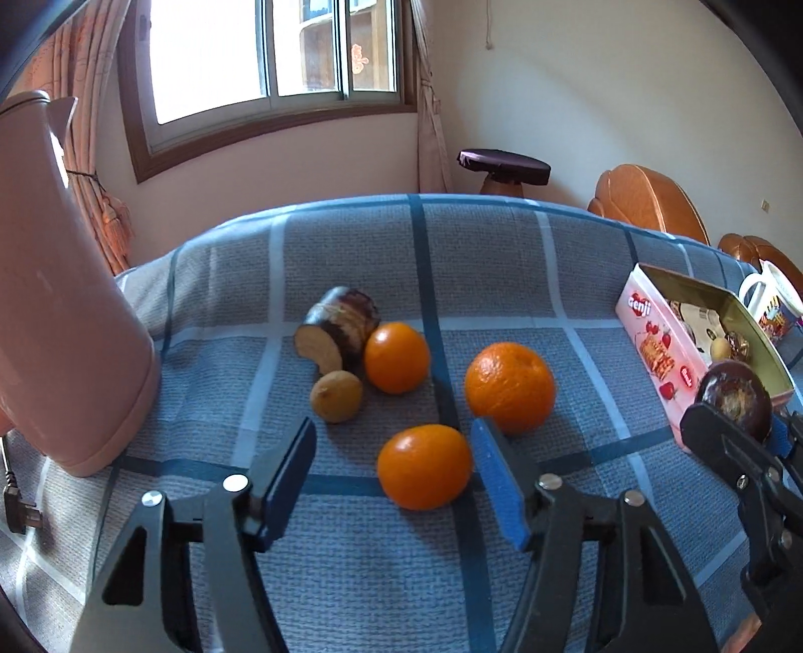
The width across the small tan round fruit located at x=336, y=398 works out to 27 mm.
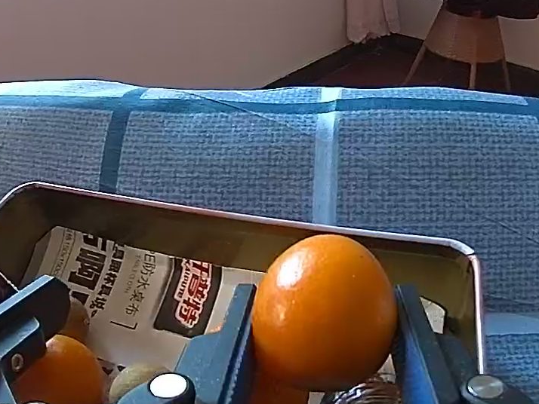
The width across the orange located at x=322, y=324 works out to 32 mm.
